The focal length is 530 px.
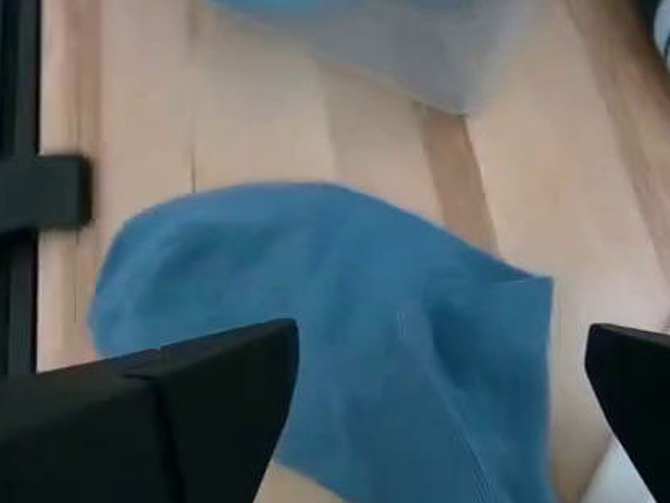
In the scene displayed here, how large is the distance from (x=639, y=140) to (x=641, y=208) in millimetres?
22

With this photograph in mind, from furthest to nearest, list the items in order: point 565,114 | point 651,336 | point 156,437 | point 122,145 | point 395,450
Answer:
1. point 122,145
2. point 565,114
3. point 395,450
4. point 651,336
5. point 156,437

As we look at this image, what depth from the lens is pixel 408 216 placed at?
147mm

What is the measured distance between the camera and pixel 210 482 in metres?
0.076

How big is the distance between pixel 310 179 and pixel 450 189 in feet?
0.143

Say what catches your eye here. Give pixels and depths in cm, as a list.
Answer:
- blue cloth [362, 333]: 14.5 cm

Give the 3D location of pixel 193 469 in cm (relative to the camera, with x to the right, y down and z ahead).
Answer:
(-1.9, 2.9, 7.2)

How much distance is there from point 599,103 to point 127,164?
0.504 ft

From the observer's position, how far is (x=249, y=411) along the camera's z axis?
0.288ft

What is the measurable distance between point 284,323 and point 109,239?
0.095m

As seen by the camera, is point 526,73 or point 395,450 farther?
point 526,73

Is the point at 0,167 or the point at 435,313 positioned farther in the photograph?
the point at 0,167

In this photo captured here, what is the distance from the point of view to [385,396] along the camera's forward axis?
0.139 metres

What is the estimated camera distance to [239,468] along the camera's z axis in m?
0.084

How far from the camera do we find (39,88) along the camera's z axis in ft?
0.652

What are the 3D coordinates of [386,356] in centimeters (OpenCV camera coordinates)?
(1.4, 2.8, 14.1)

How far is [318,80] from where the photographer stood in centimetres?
17.8

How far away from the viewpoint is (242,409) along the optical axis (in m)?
0.085
